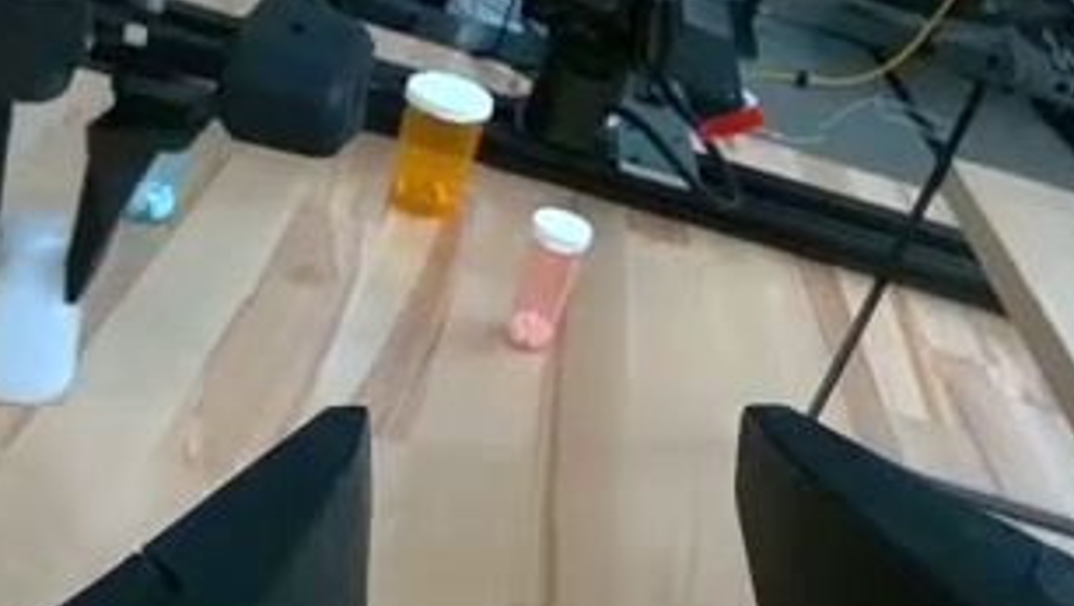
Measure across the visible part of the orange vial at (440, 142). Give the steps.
Real size ≈ 7.4 cm
Opposite edges: (430, 214), (451, 76)
Size in the image = √((451 - 430)² + (214 - 76)²) = 140 px
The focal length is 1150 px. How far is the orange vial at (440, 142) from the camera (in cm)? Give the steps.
Depth = focal length · real size / size in the image = 1150 · 7.4 / 140 = 60.8 cm
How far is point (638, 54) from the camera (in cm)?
65.5
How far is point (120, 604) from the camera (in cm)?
6.8
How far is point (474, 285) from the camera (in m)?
0.563
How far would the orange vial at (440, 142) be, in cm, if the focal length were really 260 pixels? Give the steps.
Depth = focal length · real size / size in the image = 260 · 7.4 / 140 = 13.7 cm
